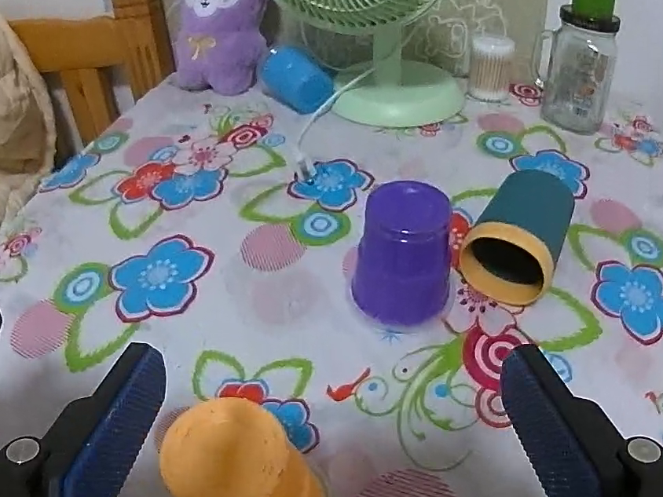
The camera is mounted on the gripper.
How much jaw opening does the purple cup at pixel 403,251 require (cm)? 5.6 centimetres
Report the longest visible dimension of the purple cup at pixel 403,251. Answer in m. 0.093 metres
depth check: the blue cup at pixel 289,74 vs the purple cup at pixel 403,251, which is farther The blue cup
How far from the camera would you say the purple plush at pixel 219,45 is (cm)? 59.3 centimetres
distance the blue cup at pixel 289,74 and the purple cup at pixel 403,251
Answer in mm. 344 millimetres
